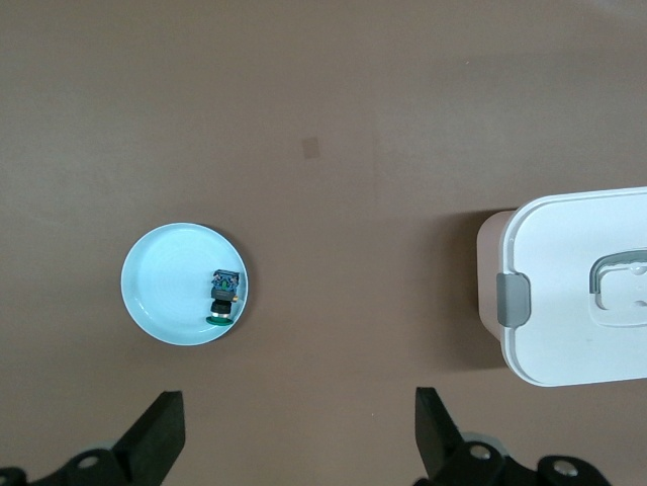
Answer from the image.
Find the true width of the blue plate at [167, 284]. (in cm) approx. 18.6 cm
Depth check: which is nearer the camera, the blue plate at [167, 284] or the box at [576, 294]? the box
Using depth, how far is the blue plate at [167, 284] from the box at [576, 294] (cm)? approx. 55.5 cm
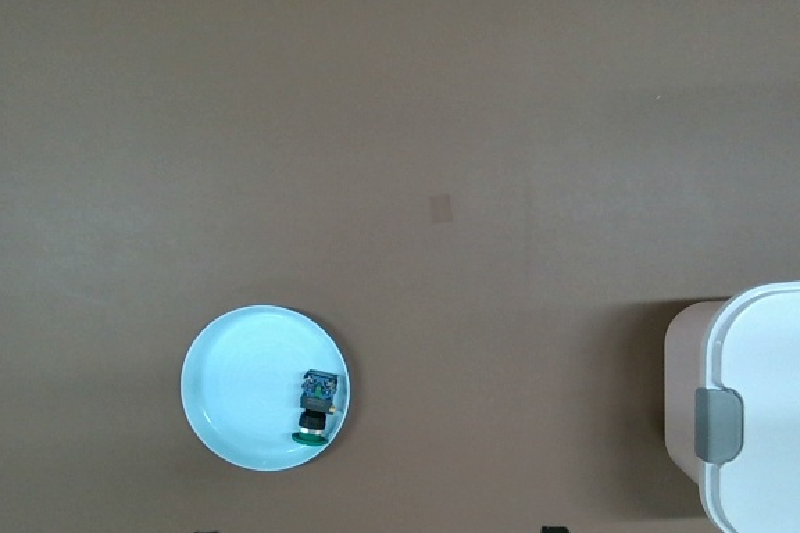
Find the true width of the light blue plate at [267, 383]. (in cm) approx. 18.6 cm
